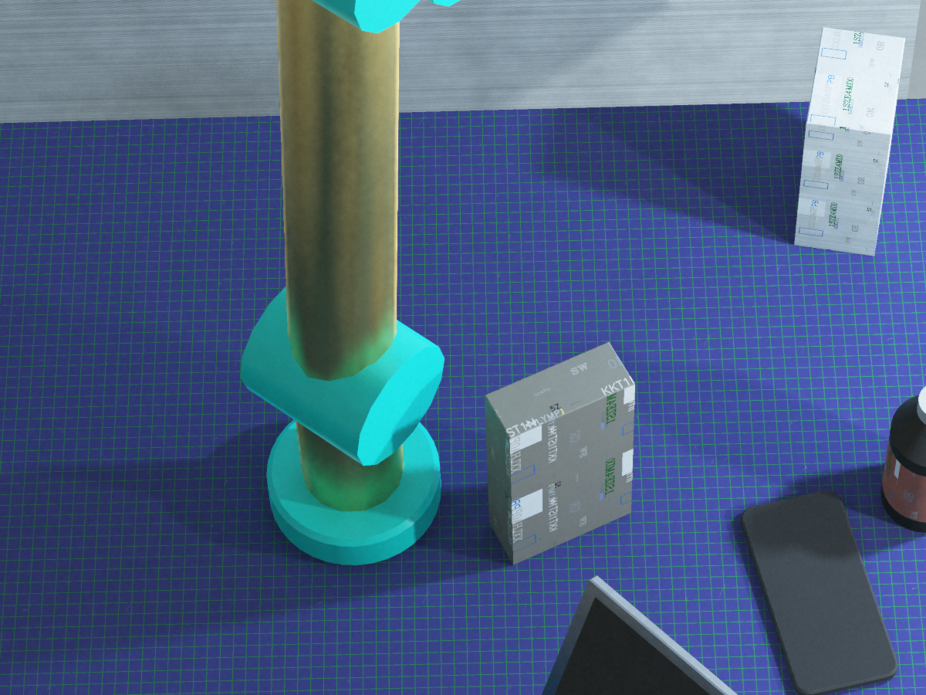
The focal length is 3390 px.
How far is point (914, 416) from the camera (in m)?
2.353
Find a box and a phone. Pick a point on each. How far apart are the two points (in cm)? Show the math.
Box: at (848, 140), depth ~ 244.5 cm
Phone: at (818, 594), depth ~ 239.6 cm
Difference in the image plane ~ 32.5 cm
Depth difference = 244.5 - 239.6 = 4.9 cm
Distance = sqrt(difference in the image plane**2 + depth difference**2) = sqrt(32.5**2 + 4.9**2) = 32.9 cm
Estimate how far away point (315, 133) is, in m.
2.065
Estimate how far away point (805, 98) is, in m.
3.102
